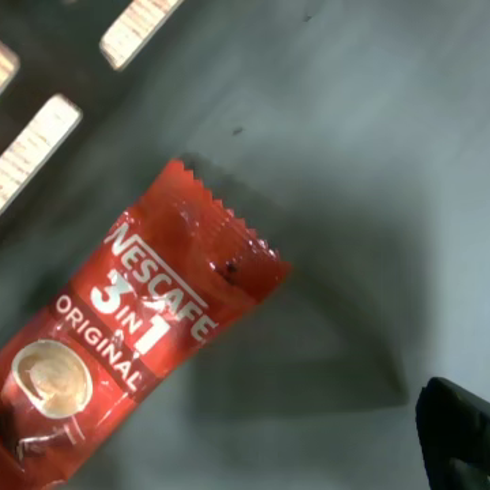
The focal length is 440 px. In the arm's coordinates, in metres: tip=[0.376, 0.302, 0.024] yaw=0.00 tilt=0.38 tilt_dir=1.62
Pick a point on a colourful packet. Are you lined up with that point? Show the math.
Colourful packet: pixel (181, 270)
Where the gripper would land: (196, 388)
Gap right in the image ≈ -0.003 m
Gap up in the image ≈ 0.030 m
Image right, in the arm's axes = (cos(yaw), sin(yaw)) = (cos(0.00), sin(0.00)) = (1.000, 0.000)
Image up, in the arm's axes = (-sin(yaw), cos(yaw)) = (0.000, 1.000)
Move = gap right * image right + gap up * image up = -0.003 * (1.000, 0.000) + 0.030 * (0.000, 1.000) = (-0.003, 0.030) m
Target = tip + move = (0.376, 0.302) + (-0.003, 0.030) = (0.373, 0.332) m
Length of the move = sqrt((-0.003)^2 + 0.030^2) = 0.030 m
Lined up (within 0.02 m)? 0.030 >= 0.02, so no
